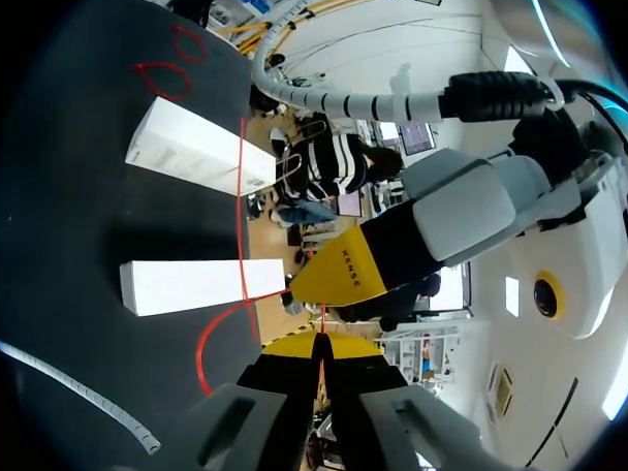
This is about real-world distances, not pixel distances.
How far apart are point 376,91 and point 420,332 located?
4.57 metres

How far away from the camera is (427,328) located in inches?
151.90

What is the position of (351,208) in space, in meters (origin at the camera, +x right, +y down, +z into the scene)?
(0.283, -0.207, 1.616)

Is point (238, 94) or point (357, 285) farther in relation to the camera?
point (238, 94)

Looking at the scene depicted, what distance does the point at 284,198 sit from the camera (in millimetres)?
1316

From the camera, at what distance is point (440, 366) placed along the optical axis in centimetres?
335.5

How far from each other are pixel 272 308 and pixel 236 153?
4.862ft

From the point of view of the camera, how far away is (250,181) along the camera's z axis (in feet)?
1.32

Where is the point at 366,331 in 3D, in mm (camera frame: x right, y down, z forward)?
(918, 1701, 3536)

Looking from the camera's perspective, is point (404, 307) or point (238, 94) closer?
point (238, 94)

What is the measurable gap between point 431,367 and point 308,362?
16.304 ft

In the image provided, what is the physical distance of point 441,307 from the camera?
5.754ft

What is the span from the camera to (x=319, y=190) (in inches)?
44.59

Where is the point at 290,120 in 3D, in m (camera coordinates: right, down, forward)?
(-0.279, -1.335, 2.270)

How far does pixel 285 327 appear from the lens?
1.72 meters

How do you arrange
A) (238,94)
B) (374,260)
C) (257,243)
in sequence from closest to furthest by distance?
(374,260), (238,94), (257,243)

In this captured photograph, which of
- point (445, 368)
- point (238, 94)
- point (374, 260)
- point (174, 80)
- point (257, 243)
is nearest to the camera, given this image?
point (374, 260)

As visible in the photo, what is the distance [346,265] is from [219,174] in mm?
352

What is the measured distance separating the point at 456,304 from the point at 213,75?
2.30 meters

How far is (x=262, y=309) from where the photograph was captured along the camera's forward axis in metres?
1.53

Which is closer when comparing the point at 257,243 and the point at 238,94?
the point at 238,94

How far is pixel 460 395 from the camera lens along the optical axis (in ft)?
9.79

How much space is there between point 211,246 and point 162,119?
0.26 metres
